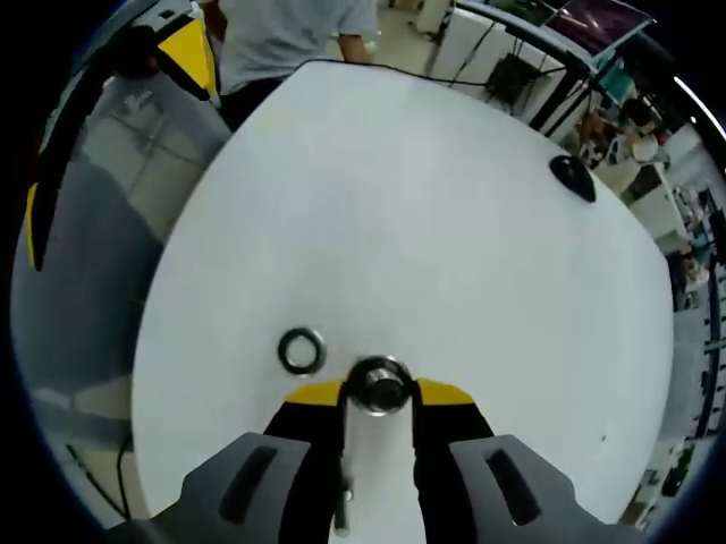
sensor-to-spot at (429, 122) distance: 9.4 inches
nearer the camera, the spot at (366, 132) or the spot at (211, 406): the spot at (211, 406)
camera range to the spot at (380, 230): 7.5 inches
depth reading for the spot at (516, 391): 6.6 inches
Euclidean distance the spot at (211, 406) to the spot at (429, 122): 14.2 inches
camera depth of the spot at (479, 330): 7.0 inches
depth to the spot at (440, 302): 7.1 inches
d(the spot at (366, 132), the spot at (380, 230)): 4.8 inches
